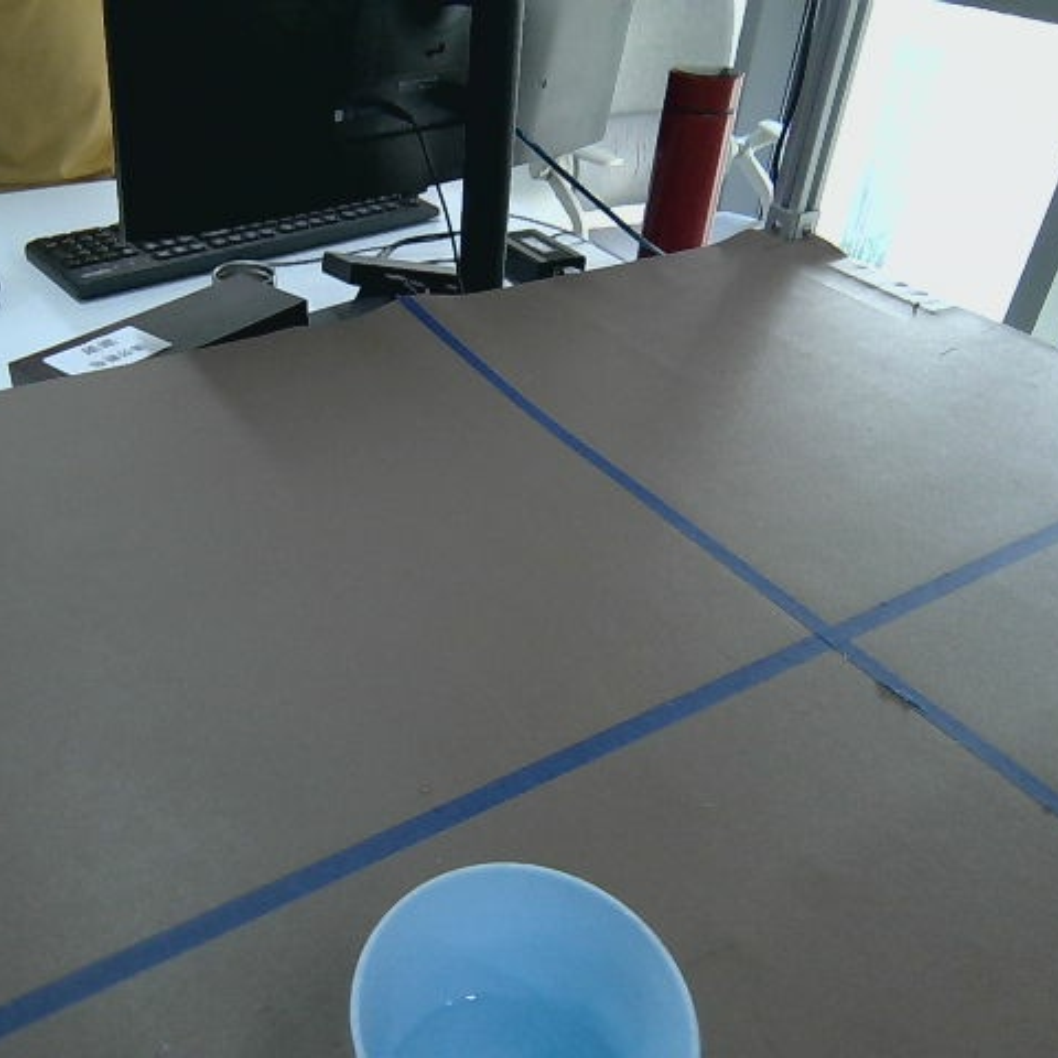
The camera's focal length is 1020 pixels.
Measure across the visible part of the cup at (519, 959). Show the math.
Physical span ≈ 7.4 cm
Edge pixels: (360, 959), (673, 959)
Span in the image = 673 − 360 = 313 px
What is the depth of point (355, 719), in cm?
41.0
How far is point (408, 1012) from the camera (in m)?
0.265
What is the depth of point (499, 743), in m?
0.403
